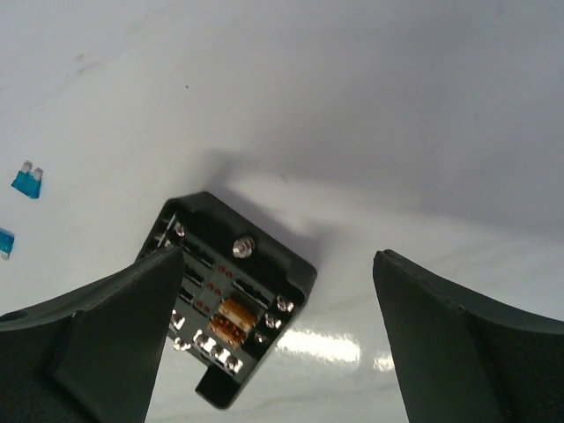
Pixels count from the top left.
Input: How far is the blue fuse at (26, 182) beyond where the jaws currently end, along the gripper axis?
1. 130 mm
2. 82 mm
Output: 2.
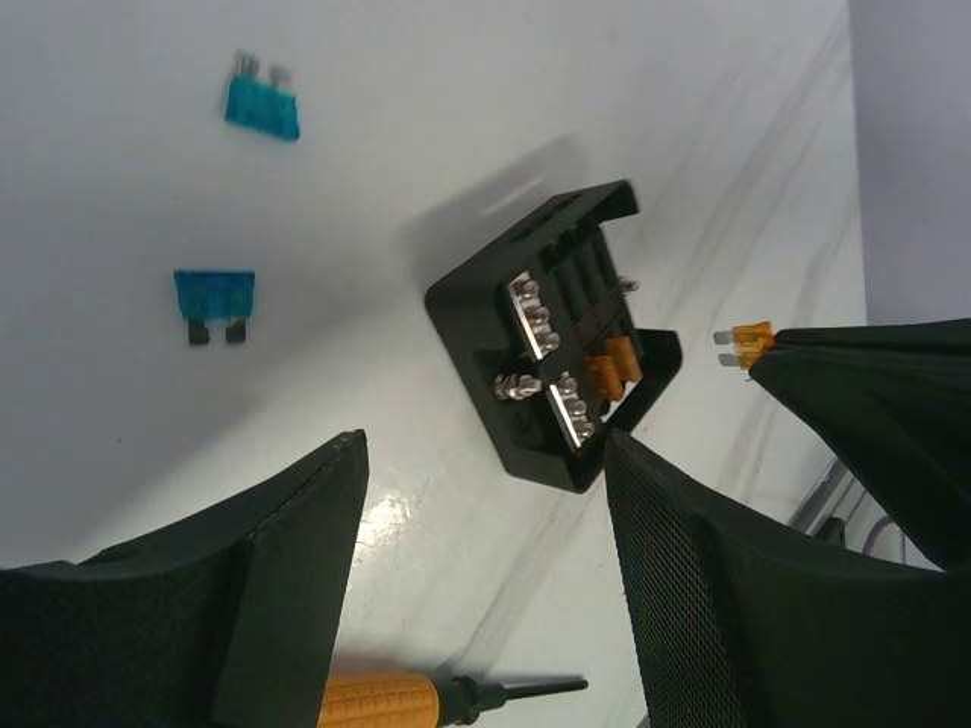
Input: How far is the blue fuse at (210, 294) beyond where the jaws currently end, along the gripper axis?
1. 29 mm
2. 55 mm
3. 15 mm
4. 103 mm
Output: 1.
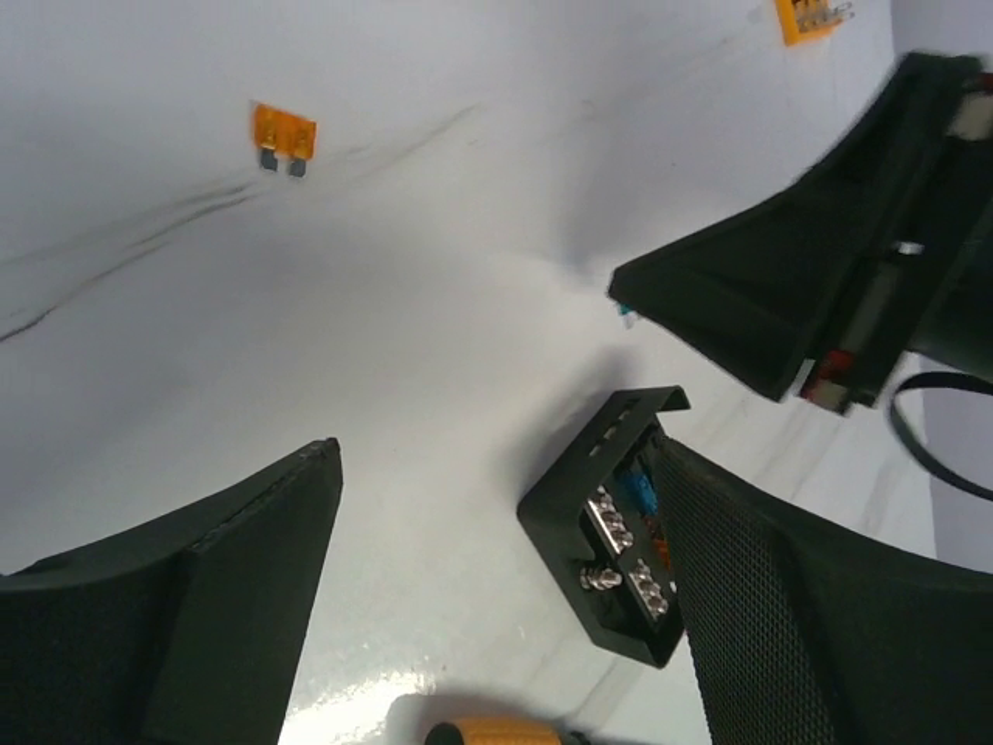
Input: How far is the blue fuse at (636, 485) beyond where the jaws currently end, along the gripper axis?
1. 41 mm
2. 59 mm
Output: 1.
